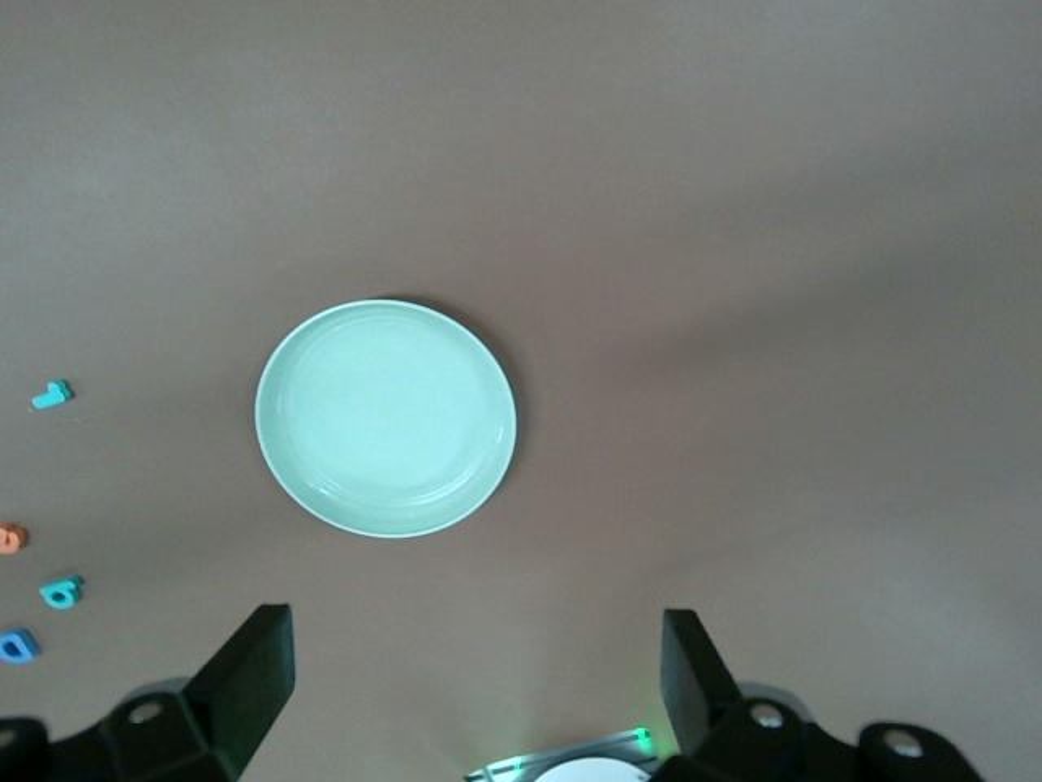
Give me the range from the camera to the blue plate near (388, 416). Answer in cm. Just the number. 50.0
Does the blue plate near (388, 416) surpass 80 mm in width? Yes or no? Yes.
